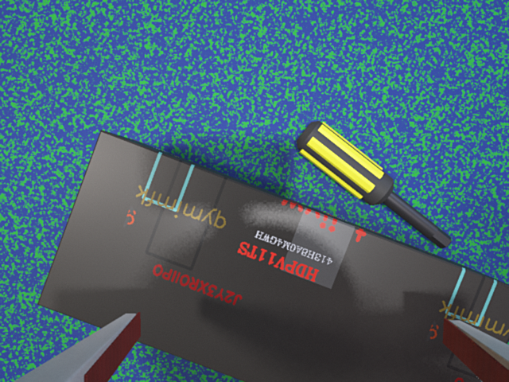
Question: In the gripper's frame of reference, is point (432, 124) up or down from the jaws' axis, and how much?
Answer: 7.7 cm up.

Question: In the gripper's frame of reference, is the box at (258, 278) up or down from the jaws' axis, and how much?
Answer: 0.7 cm up.

Question: In the gripper's frame of reference, is the screwdriver at (362, 177) up or down from the jaws' axis, and how much?
Answer: 4.9 cm up.

Question: In the gripper's frame of reference, is point (479, 52) up or down from the jaws' axis, and how much?
Answer: 11.7 cm up.

